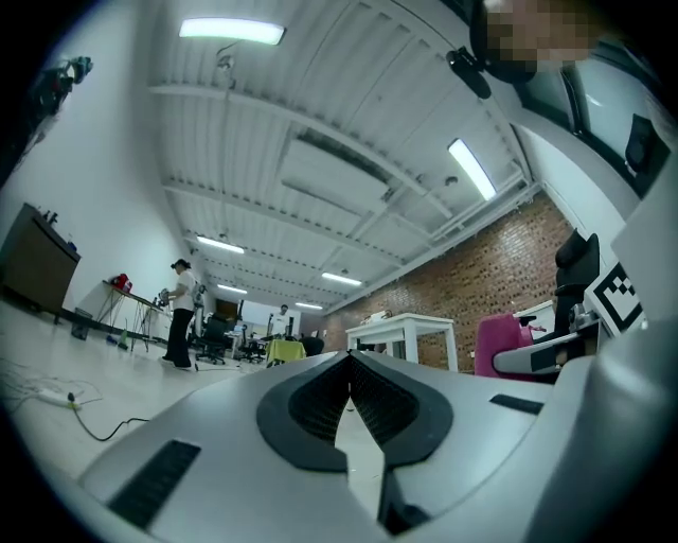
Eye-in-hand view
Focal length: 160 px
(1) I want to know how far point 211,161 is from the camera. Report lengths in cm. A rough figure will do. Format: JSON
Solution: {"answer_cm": 184}
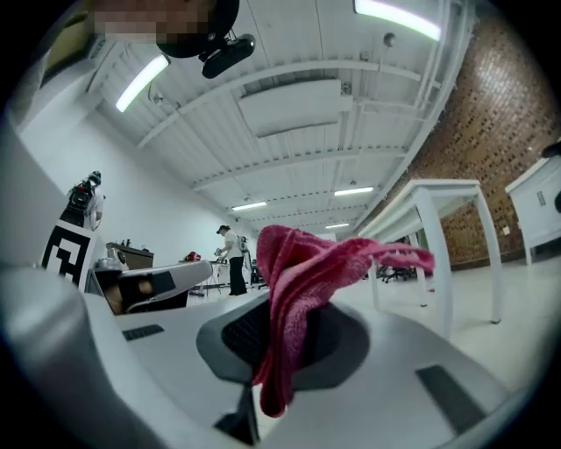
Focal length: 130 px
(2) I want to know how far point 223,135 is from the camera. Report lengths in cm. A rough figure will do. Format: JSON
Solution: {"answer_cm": 213}
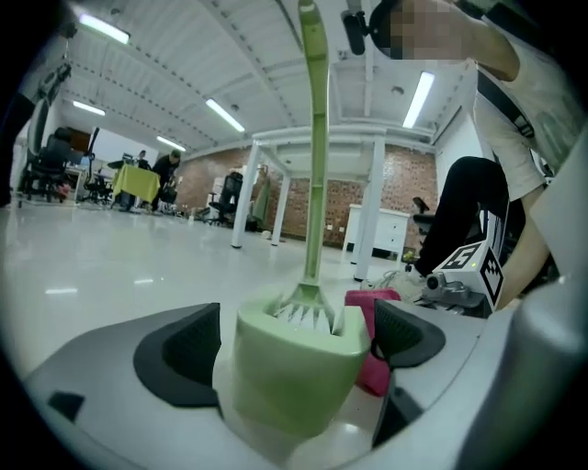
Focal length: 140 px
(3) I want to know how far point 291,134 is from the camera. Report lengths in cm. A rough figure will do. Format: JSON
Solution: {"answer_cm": 71}
